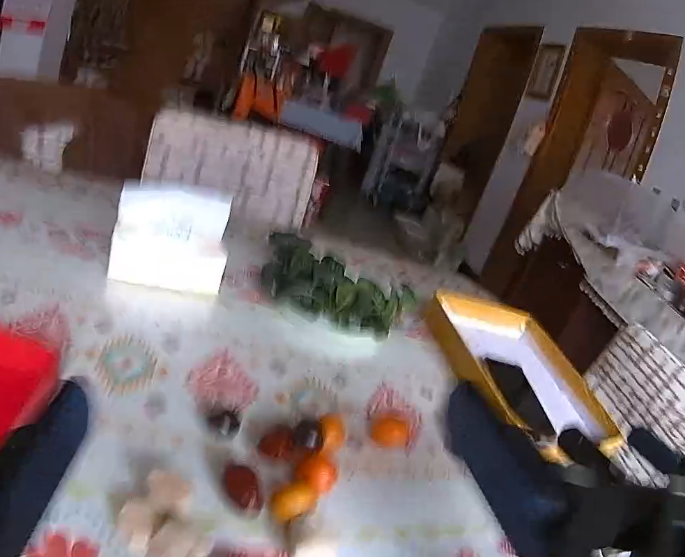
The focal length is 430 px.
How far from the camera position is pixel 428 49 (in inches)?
174.83

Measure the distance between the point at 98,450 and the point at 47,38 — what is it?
262.8 cm

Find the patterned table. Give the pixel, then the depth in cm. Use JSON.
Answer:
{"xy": [146, 367], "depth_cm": 35.5}

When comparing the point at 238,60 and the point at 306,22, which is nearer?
the point at 238,60

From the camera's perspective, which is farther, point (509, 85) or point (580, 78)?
point (509, 85)

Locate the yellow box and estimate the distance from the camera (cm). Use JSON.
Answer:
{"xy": [514, 367], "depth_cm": 59.8}

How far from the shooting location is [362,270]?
74.0 cm

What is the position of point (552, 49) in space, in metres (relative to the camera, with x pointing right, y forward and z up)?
(1.641, 2.591, 1.640)

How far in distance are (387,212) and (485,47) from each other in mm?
1894

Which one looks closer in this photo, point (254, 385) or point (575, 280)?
point (254, 385)

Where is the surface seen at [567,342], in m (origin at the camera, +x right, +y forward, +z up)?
(0.938, 1.585, -0.267)

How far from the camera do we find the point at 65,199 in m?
0.554

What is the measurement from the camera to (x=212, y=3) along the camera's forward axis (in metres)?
3.436

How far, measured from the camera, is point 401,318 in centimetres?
63.5

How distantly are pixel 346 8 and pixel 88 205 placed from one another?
463.1 cm

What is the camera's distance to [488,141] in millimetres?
3392

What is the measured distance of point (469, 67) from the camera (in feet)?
12.199

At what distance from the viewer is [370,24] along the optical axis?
13.938 ft

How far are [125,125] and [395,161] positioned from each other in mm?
3428
